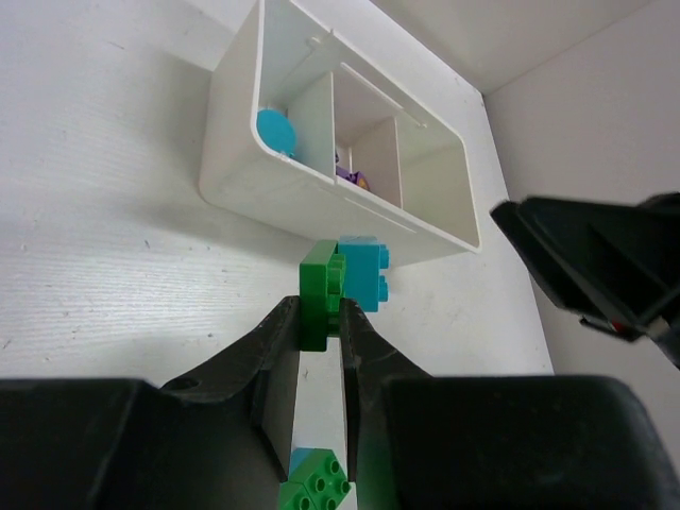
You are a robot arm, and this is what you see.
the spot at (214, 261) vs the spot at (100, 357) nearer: the spot at (100, 357)
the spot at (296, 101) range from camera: 37.9 cm
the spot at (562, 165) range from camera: 77.3 cm
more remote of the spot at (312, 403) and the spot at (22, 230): the spot at (312, 403)
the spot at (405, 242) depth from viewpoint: 37.4 cm
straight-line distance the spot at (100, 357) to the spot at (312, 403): 15.9 cm
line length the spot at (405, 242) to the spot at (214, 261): 16.7 cm
